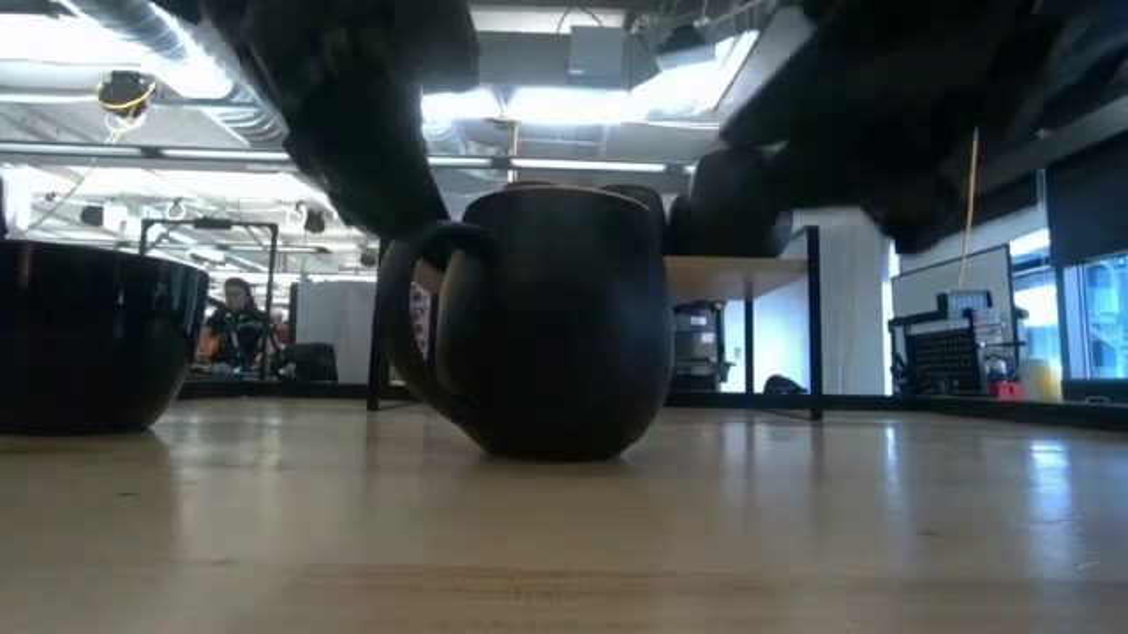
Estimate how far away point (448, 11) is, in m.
0.289
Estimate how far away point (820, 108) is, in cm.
17.7
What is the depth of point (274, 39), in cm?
20.0
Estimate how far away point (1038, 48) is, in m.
0.179
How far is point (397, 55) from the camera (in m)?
0.291
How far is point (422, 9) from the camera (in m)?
0.287
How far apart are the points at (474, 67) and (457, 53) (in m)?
0.016
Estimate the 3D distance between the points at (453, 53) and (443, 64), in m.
0.010
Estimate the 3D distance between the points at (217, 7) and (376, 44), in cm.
8.0
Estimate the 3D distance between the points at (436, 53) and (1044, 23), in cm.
25.1
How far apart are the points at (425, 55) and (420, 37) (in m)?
0.014
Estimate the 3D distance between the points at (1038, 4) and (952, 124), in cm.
5.5
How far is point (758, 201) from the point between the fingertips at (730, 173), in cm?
1.8
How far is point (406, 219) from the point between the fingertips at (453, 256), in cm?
3.2
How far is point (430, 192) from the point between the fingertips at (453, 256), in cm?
3.5
